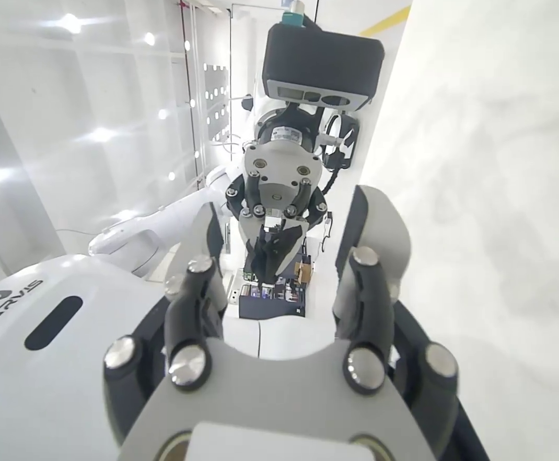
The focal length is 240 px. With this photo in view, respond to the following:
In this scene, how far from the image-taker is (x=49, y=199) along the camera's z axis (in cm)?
386.1

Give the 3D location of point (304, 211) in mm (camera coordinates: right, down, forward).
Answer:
(21, -17, 196)

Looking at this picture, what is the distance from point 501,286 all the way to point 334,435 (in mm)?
252

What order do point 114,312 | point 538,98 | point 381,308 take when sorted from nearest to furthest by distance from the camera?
point 381,308, point 538,98, point 114,312

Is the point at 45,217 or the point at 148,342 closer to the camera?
the point at 148,342

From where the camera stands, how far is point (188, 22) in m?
5.489

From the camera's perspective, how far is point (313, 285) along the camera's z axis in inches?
184.42

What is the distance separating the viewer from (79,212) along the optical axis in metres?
4.369

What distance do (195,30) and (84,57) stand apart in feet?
10.843

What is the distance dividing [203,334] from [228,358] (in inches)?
0.49

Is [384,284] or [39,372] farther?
[39,372]

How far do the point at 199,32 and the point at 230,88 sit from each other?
5.101 ft

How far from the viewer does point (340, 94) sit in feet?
0.412

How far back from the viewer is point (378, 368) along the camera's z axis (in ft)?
0.205

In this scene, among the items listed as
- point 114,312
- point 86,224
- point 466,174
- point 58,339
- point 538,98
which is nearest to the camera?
point 538,98

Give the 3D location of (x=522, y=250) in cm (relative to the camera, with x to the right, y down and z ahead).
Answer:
(20.7, 1.5, 20.3)

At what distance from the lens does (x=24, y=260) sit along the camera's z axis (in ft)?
13.086

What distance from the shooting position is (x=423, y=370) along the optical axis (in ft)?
0.227

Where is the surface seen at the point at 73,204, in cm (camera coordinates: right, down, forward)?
(-376.8, -50.6, 423.2)

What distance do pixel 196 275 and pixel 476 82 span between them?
1.210 ft

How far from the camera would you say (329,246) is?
3.758 meters

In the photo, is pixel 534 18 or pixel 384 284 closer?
pixel 384 284

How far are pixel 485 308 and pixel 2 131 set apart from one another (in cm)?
514.9
